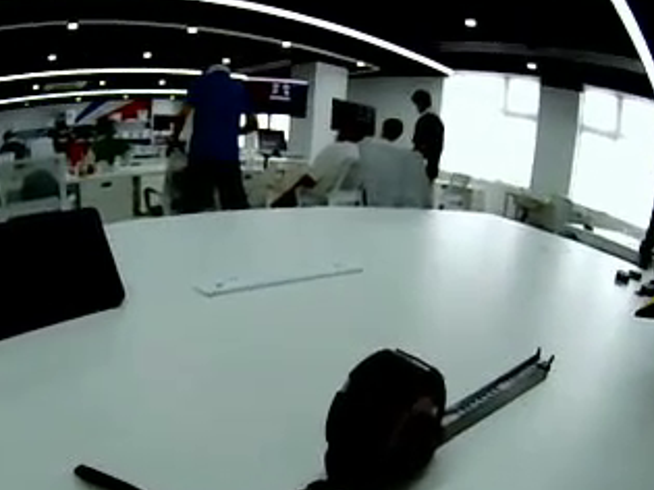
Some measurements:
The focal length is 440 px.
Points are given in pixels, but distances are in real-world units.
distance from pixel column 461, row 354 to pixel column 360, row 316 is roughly 0.5 ft
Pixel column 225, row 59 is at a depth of 23.2 ft.
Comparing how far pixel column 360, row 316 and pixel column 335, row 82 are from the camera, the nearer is pixel column 360, row 316.
